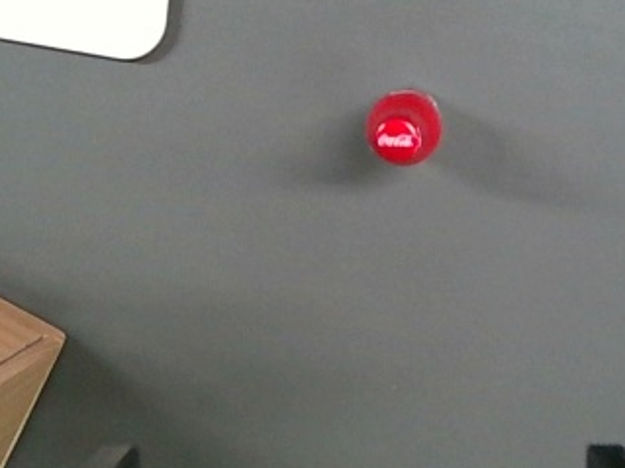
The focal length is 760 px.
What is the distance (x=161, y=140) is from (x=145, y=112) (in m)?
0.026

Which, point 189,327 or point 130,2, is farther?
point 189,327

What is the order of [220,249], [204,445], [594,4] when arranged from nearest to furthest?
1. [594,4]
2. [220,249]
3. [204,445]

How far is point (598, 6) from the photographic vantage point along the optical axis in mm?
576

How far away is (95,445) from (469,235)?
39.1 centimetres

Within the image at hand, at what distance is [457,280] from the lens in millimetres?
641

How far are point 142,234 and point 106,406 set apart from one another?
16.5 cm

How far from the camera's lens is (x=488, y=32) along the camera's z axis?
593 millimetres

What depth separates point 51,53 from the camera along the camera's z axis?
648 mm

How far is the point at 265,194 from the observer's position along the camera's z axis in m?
0.648

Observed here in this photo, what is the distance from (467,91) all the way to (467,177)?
7.1 centimetres

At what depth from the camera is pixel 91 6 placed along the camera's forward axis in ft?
2.073

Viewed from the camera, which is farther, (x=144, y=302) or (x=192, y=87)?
(x=144, y=302)

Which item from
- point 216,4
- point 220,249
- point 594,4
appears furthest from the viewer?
point 220,249

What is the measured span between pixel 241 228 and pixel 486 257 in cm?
21.0

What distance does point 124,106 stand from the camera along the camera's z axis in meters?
0.649

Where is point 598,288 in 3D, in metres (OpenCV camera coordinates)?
(0.245, 0.047, 0.625)

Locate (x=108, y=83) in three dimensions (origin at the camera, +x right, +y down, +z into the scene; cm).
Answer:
(-16.8, -12.6, 64.7)

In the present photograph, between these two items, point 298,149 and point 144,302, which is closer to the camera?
point 298,149

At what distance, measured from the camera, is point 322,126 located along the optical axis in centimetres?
62.9

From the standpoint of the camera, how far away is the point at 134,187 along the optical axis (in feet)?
2.175

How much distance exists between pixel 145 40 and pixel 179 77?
0.039 m

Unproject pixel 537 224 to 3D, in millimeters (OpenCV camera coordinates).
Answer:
(190, -8, 621)
